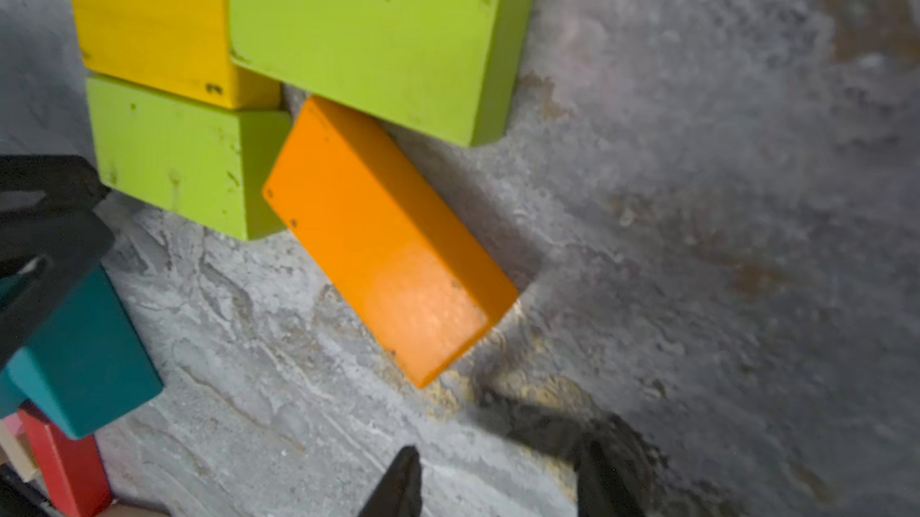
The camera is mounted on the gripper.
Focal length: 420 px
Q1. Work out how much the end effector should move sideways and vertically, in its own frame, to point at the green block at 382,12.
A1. 0.022 m left, 0.088 m up

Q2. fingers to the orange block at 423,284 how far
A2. 0.046 m

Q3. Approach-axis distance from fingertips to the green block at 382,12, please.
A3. 0.020 m

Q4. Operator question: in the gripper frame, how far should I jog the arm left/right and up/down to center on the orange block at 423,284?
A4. 0.016 m left, 0.042 m up

